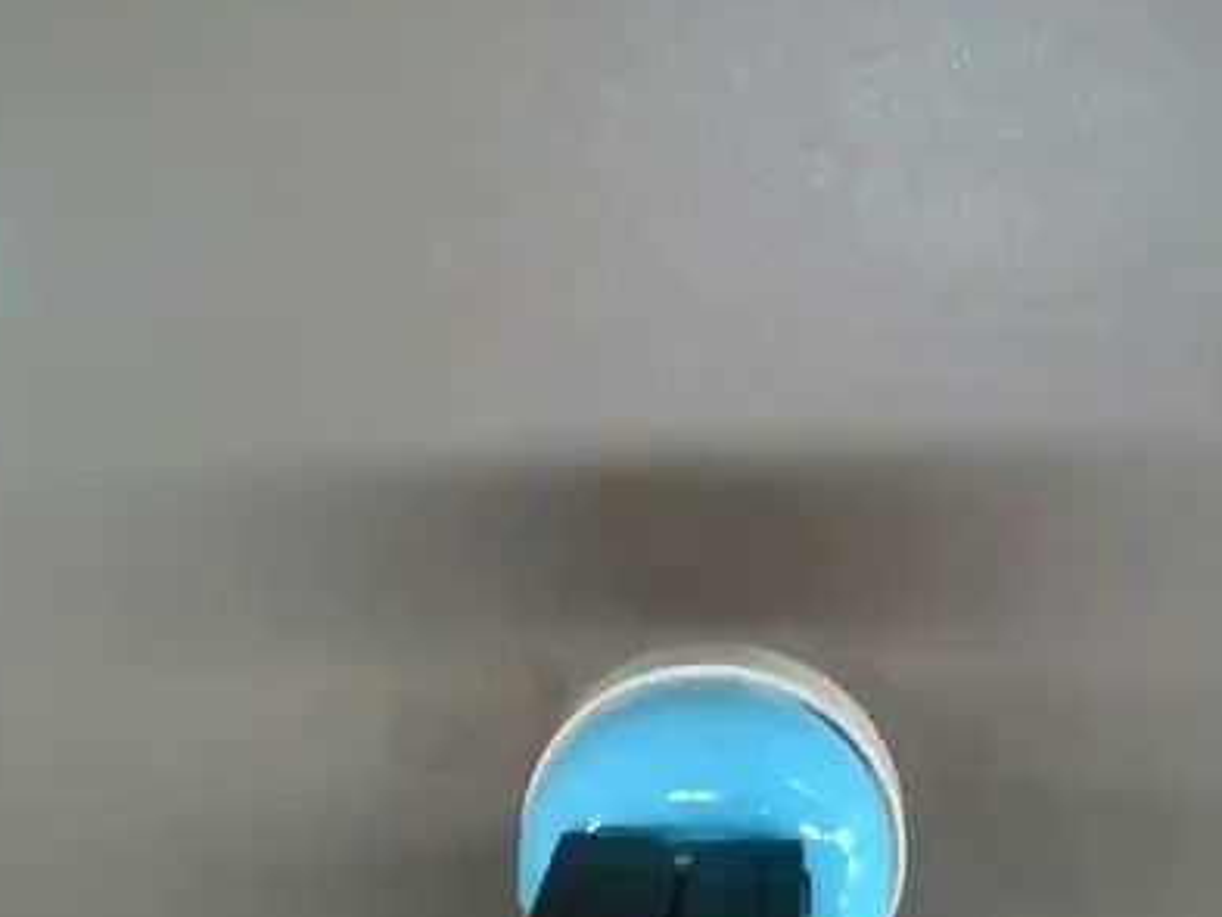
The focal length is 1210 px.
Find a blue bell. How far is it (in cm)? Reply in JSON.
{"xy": [710, 760], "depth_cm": 17.5}
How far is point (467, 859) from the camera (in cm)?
20.4
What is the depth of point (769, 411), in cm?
19.0
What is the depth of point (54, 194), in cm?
18.9
